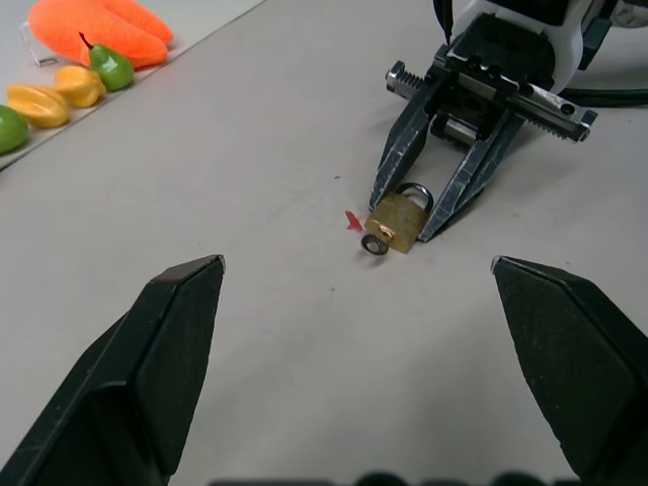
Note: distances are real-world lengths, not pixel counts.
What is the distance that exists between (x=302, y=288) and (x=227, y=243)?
46 mm

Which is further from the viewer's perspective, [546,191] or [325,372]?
[546,191]

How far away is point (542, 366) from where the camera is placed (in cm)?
8.0

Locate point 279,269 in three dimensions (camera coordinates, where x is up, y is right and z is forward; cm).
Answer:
(-1.1, -1.9, 17.6)

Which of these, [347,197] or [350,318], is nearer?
[350,318]

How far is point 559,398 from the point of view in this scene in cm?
7.5

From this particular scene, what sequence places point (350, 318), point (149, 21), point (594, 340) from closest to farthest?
point (594, 340) < point (350, 318) < point (149, 21)

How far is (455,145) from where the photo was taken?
22.5 centimetres

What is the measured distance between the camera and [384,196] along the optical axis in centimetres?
19.4

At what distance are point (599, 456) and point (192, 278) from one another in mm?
79

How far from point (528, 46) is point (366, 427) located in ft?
0.58

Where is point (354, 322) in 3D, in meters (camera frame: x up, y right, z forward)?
(-0.030, 0.012, 0.154)

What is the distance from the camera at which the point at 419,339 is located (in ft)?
0.48

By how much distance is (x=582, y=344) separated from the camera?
6.8cm

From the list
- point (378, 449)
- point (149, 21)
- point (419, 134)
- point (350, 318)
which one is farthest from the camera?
point (149, 21)

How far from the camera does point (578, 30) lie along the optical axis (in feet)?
0.59

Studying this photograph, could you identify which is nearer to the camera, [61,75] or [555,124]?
[555,124]

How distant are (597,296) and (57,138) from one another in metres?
0.32

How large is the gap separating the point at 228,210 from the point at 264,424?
0.375ft

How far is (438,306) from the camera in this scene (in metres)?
0.16

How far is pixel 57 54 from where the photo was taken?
34.3 cm

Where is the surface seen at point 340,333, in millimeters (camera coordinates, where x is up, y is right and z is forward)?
(-34, 6, 151)

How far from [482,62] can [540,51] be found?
0.03m
